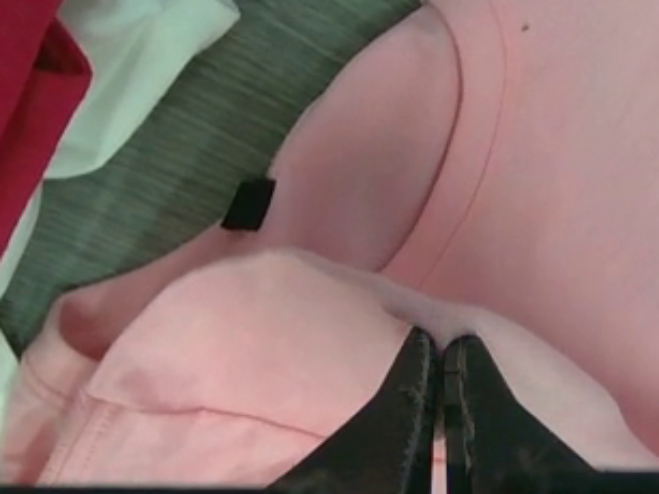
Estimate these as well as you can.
1. what is distance between the point at (189, 166) and the point at (39, 138)
(Unit: inches)
2.8 in
2. Does the point at (228, 166) lie beyond 4 in of the camera? Return a boolean.
True
3. What's the depth to the point at (20, 33)? (Unit: inches)
7.4 in
4. The point at (177, 250): how much farther than the point at (39, 138)? (Unit: inches)
2.9 in
